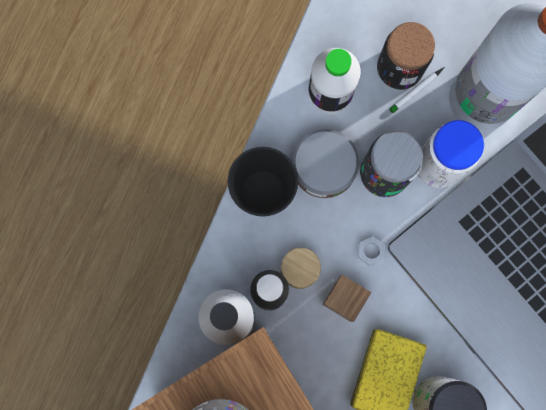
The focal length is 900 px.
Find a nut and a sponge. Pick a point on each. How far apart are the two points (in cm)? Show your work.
Nut: at (379, 246), depth ≈ 114.2 cm
Sponge: at (388, 372), depth ≈ 110.0 cm
Offset in the image plane ≈ 15.2 cm
Depth offset = 114.2 − 110.0 = 4.2 cm
Total distance = √(offset in the image plane² + depth offset²) = √(15.2² + 4.2²) = 15.8 cm
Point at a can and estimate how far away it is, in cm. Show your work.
Location: (325, 163)
Edge pixels: (317, 130), (335, 196)
Apparent size = √((335 − 317)² + (196 − 130)²) = 68 px
True size ≈ 8.7 cm
Depth = focal length × true size ÷ apparent size = 900 × 8.7 ÷ 68 = 115.1 cm
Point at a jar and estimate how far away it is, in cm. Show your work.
Location: (392, 163)
Edge pixels: (372, 145), (409, 182)
Apparent size = √((409 − 372)² + (182 − 145)²) = 52 px
True size ≈ 6.2 cm
Depth = focal length × true size ÷ apparent size = 900 × 6.2 ÷ 52 = 107.3 cm
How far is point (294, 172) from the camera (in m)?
1.085
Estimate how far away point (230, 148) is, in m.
1.897
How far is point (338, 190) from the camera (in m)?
1.135
